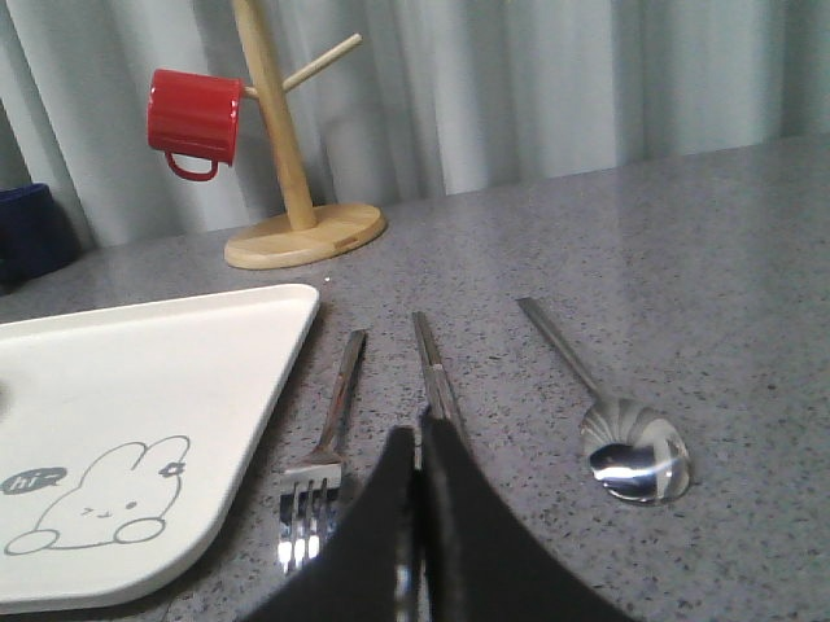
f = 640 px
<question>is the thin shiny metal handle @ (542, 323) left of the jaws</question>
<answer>No.</answer>
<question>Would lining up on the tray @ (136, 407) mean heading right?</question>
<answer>No.</answer>
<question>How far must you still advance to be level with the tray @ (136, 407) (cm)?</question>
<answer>20.8 centimeters.</answer>
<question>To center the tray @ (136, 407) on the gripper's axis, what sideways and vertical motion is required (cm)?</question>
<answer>15.4 centimeters left, 10.9 centimeters down.</answer>
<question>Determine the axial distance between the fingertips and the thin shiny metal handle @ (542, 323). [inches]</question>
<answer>8.9 inches.</answer>
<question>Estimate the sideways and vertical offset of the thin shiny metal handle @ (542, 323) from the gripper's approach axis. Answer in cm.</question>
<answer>6.8 centimeters right, 6.7 centimeters down.</answer>
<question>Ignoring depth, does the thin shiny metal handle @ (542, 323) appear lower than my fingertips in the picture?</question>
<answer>No.</answer>
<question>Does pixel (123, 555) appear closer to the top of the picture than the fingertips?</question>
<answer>No.</answer>
